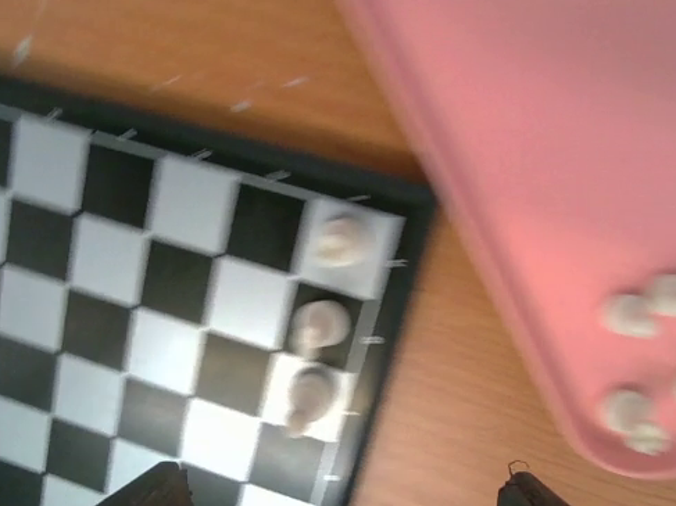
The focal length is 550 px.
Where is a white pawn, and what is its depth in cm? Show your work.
Location: (322, 323)
Edges: (304, 305), (330, 346)
Span in pixels = √((330 − 304)² + (346 − 305)²) = 49 px
Real span ≈ 1.9 cm
Depth = focal length × real span / span in pixels = 550 × 1.9 / 49 = 21.3 cm
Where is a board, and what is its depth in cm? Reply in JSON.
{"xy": [110, 268], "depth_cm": 22.6}
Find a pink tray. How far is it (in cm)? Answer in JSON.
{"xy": [594, 119], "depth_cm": 19.5}
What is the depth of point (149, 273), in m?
0.223
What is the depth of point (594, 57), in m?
0.190
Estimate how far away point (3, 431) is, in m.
0.254
